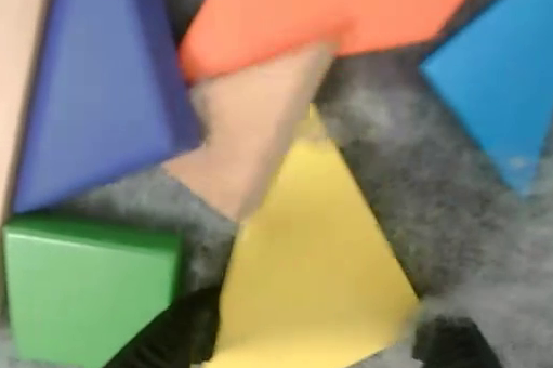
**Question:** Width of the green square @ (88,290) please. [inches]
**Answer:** 1.4

